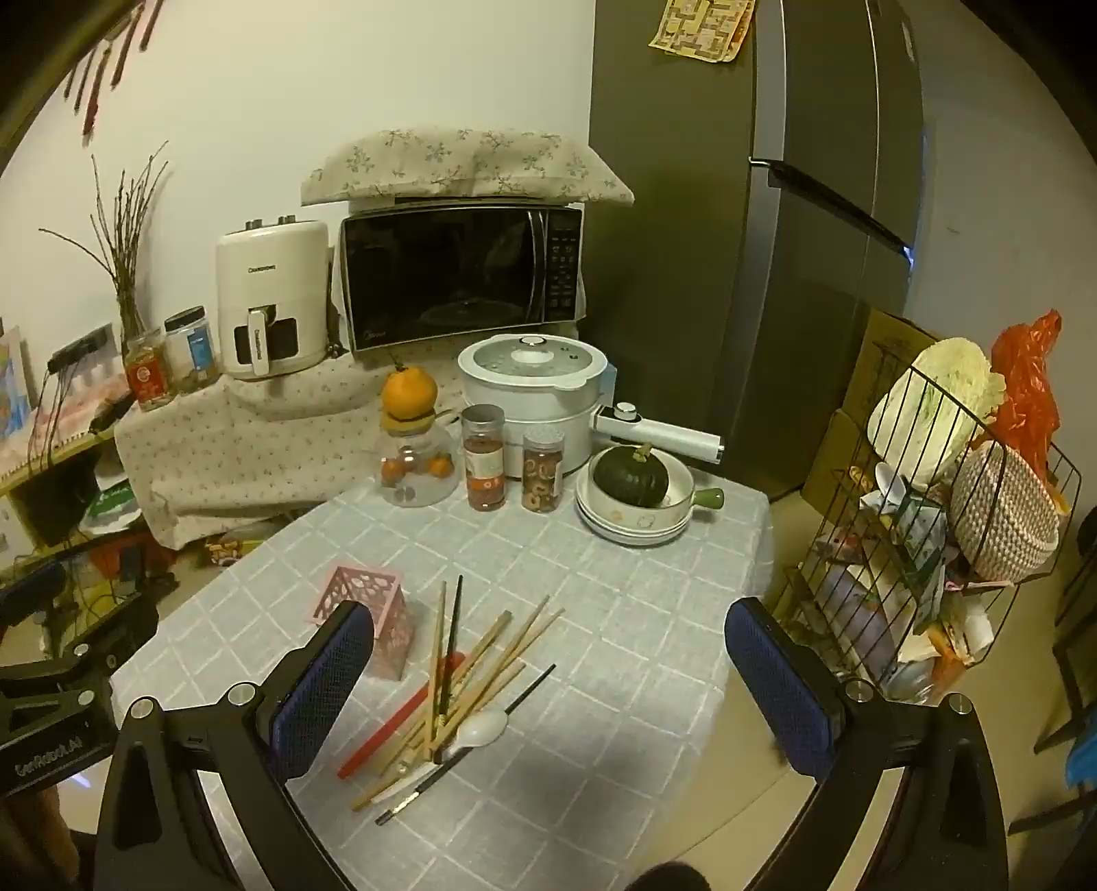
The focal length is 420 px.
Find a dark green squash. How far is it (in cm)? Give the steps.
Pixel: (630, 474)
Edges: (592, 475), (667, 475)
Size in the image = 667 - 592 = 75 px
True size ≈ 10.0 cm
Distance = focal length · true size / size in the image = 420 · 10.0 / 75 = 56.0 cm
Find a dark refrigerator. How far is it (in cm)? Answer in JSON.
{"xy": [771, 168], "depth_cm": 48.8}
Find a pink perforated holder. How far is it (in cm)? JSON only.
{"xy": [375, 589], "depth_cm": 39.9}
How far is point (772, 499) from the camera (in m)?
1.052
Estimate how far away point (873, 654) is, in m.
0.365
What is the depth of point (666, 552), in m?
0.566
